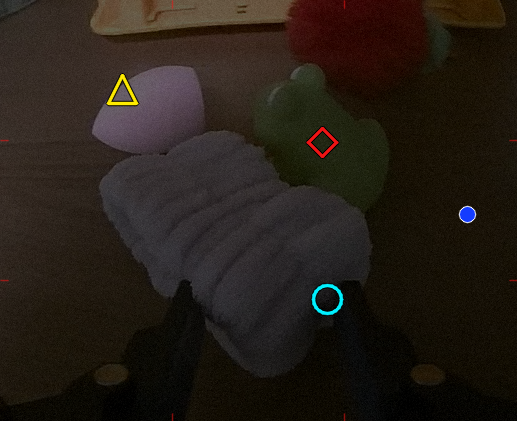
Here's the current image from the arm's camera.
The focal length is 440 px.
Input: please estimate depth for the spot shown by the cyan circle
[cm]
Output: 11.6 cm
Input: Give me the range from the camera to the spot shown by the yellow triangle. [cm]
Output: 18.0 cm
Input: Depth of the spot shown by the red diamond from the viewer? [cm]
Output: 15.7 cm
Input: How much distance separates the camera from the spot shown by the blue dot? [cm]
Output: 17.2 cm
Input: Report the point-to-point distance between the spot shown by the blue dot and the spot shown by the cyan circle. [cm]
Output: 9.2 cm
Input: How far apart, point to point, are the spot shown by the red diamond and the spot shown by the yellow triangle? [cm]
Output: 9.0 cm
